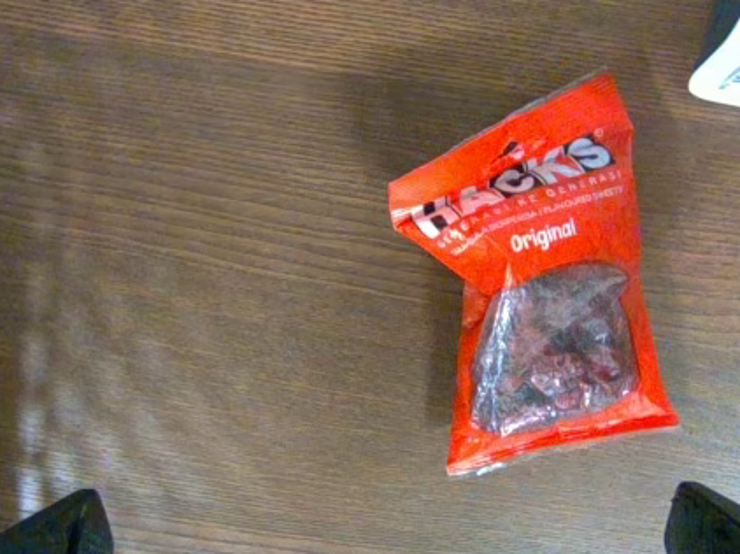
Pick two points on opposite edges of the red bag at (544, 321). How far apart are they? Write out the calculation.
Physical size ≈ 14.4 cm
Endpoints: (500, 123), (572, 442)
Size in pixels = √((572 - 500)² + (442 - 123)²) = 327 px
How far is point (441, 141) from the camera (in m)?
0.274
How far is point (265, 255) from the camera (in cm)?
28.6
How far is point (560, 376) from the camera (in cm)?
24.9
